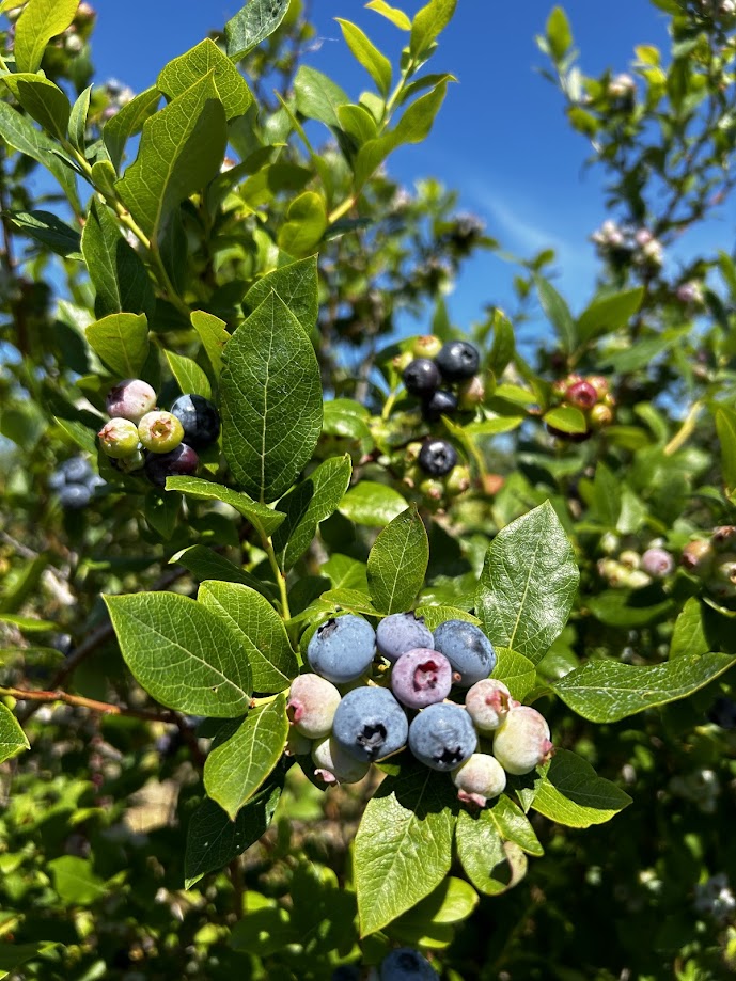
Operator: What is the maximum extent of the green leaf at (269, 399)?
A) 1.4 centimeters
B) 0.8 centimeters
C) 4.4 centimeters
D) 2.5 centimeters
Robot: C
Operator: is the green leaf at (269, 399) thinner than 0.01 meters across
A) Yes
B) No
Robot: B
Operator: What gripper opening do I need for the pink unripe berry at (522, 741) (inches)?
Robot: 0.5 inches.
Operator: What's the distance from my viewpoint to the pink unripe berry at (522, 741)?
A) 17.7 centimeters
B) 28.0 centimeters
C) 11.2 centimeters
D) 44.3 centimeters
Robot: A
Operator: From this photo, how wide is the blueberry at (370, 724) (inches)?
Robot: 0.6 inches.
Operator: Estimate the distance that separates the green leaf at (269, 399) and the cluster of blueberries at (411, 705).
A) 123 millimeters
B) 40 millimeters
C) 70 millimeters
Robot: C
